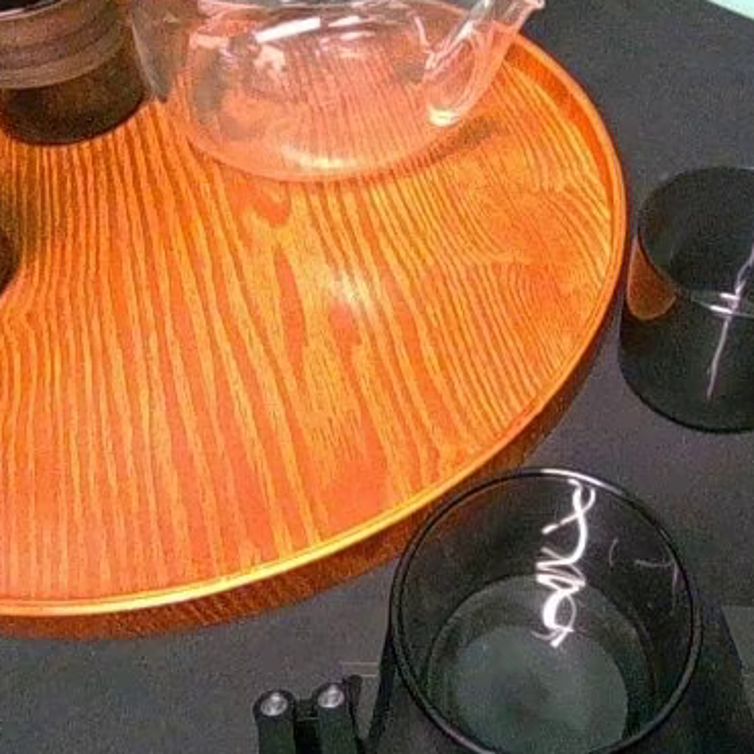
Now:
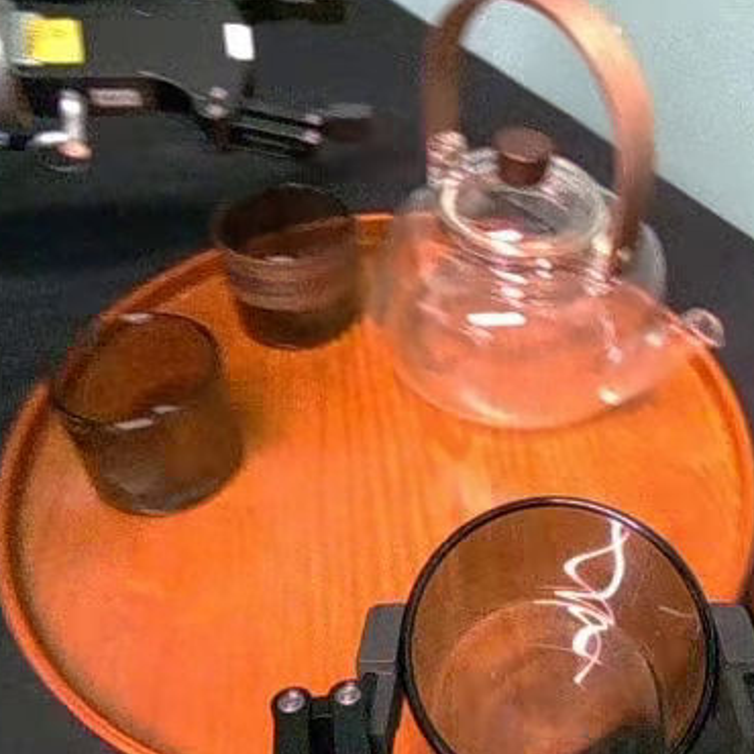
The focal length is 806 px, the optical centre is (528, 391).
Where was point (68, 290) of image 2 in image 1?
out of view
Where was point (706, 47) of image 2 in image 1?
out of view
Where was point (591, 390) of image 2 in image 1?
[419, 113]
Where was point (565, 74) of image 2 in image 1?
out of view
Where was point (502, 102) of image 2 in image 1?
out of view
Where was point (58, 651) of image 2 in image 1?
out of view
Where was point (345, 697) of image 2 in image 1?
on the gripper
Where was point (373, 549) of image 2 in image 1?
[188, 333]
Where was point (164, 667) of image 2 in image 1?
out of view
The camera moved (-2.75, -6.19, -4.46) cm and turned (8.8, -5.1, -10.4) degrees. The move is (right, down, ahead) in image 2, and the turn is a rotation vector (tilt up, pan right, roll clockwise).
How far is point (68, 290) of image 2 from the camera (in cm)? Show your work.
Match in image 1: out of view, so can't triangulate
Depth ≈ 44.7 cm
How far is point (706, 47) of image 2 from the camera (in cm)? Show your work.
Match in image 1: out of view, so can't triangulate
Depth ≈ 50.9 cm
